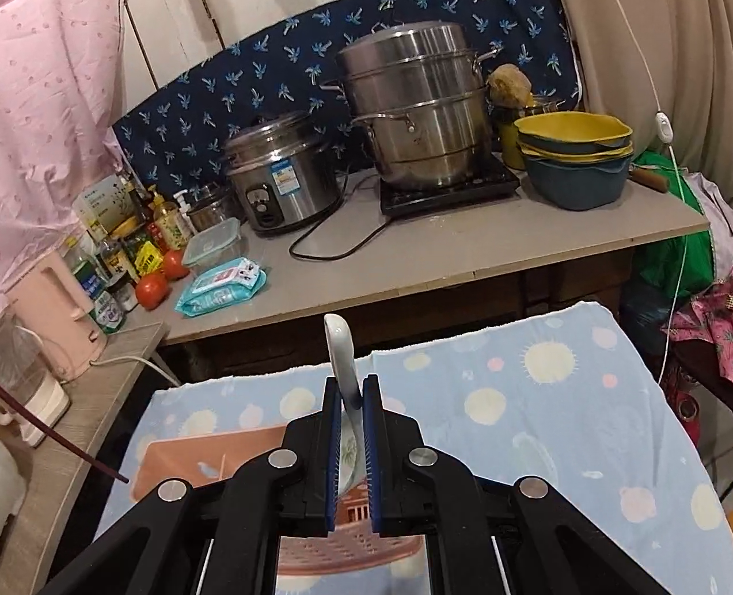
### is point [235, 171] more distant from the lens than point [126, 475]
yes

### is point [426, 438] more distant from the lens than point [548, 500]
yes

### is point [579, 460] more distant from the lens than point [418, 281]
no

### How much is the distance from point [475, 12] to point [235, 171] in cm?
approx. 77.1 cm

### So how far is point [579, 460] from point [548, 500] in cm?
approx. 28.3 cm

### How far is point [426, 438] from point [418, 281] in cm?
approx. 24.8 cm

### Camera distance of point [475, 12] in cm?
approx. 70.3 cm

